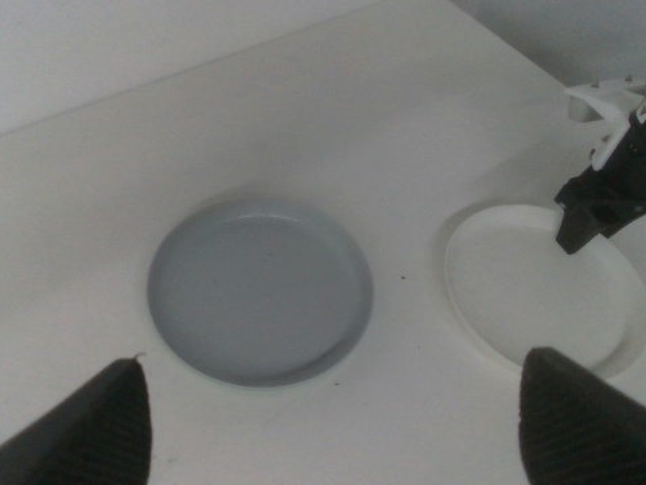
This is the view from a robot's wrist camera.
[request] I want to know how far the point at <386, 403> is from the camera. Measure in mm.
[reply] The point at <386, 403> sits about 486 mm away.
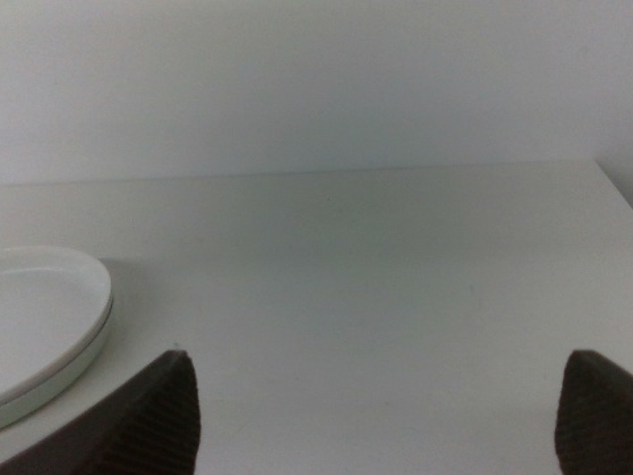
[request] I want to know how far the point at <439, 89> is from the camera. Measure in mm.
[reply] The point at <439, 89> sits about 607 mm away.
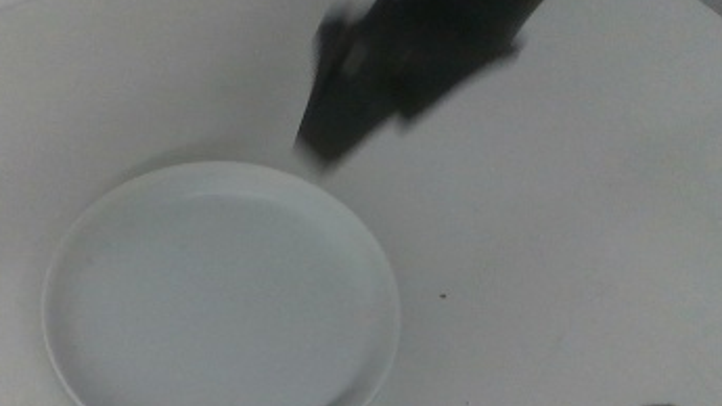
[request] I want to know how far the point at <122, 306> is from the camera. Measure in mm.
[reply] The point at <122, 306> sits about 526 mm away.
